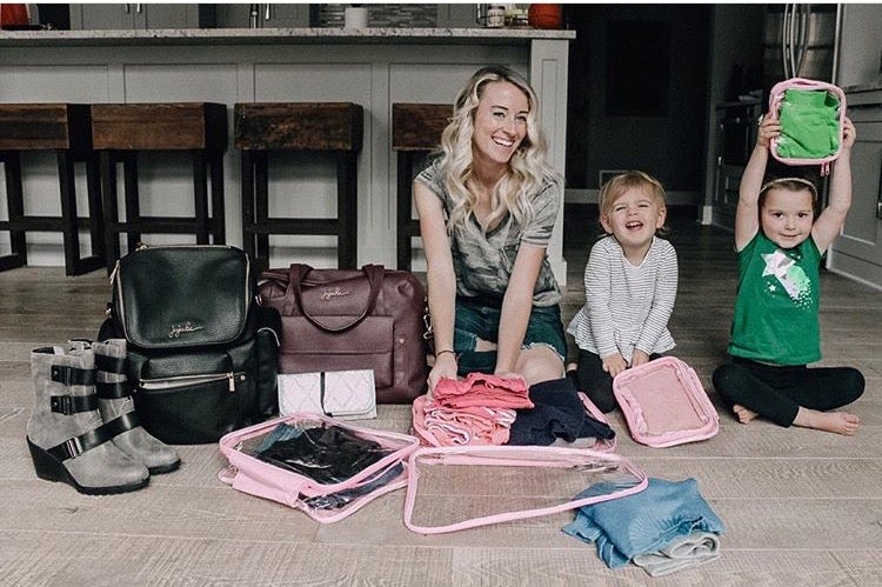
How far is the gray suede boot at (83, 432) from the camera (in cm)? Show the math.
Edge pixels: (53, 345), (100, 494)
True size ≈ 28.9 cm
Size in pixels = √((100 − 53)² + (494 − 345)²) = 156 px
Focal length ≈ 870 px
Depth = focal length × true size / size in pixels = 870 × 28.9 / 156 = 161.2 cm
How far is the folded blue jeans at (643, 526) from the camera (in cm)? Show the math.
Edge pixels: (564, 533), (721, 520)
True size ≈ 25.3 cm
Size in pixels = √((721 − 564)² + (533 − 520)²) = 158 px
Depth = focal length × true size / size in pixels = 870 × 25.3 / 158 = 139.3 cm
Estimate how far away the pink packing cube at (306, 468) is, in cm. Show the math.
Edge pixels: (218, 446), (405, 486)
True size ≈ 35.9 cm
Size in pixels = √((405 − 218)² + (486 − 446)²) = 191 px
Depth = focal length × true size / size in pixels = 870 × 35.9 / 191 = 163.5 cm
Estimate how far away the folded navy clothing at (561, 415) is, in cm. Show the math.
Edge pixels: (507, 442), (615, 433)
True size ≈ 23.1 cm
Size in pixels = √((615 − 507)² + (442 − 433)²) = 108 px
Depth = focal length × true size / size in pixels = 870 × 23.1 / 108 = 186.1 cm
